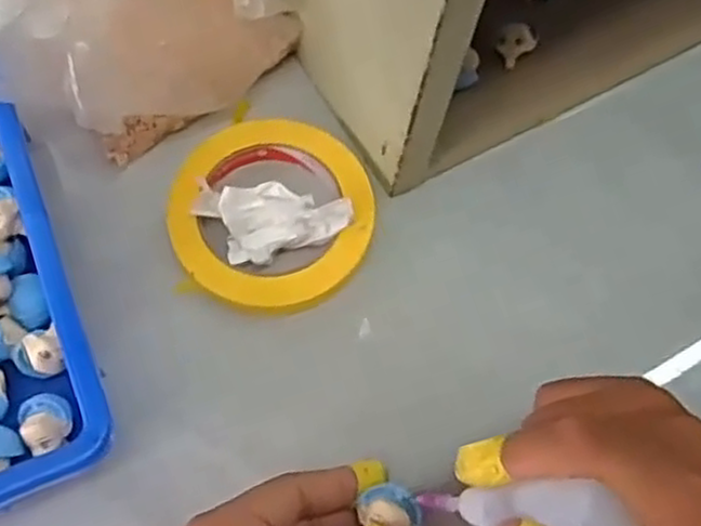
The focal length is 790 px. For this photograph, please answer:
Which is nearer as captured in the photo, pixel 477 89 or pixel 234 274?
pixel 234 274

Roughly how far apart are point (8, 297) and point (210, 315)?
4.59 inches

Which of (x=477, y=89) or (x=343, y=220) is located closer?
(x=343, y=220)

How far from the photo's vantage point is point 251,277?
0.415m

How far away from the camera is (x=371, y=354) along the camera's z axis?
0.459 metres

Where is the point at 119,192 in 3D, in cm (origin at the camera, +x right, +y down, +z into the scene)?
(-13.6, -4.2, 45.5)

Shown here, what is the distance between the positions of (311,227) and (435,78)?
108 mm

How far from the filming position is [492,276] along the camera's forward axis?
0.445m

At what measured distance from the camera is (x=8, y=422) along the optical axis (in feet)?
1.225

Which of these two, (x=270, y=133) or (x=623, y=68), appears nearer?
(x=270, y=133)

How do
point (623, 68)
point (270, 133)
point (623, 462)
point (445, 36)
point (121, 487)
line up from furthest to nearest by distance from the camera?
point (623, 68) → point (270, 133) → point (121, 487) → point (445, 36) → point (623, 462)

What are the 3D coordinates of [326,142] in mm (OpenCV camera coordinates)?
(-14, -67, 440)

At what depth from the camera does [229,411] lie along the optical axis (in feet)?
1.456

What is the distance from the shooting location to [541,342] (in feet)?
1.428

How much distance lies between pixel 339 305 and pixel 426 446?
9.1 centimetres

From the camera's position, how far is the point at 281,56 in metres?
0.465

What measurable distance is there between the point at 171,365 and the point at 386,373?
0.399 feet

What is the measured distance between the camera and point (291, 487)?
348 mm

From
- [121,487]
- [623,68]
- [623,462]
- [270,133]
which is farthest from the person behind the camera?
[623,68]

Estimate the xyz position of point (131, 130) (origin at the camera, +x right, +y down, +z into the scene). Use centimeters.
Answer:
(-12.3, -7.5, 43.6)

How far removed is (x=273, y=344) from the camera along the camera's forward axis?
458 mm

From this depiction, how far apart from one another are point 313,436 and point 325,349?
49 mm
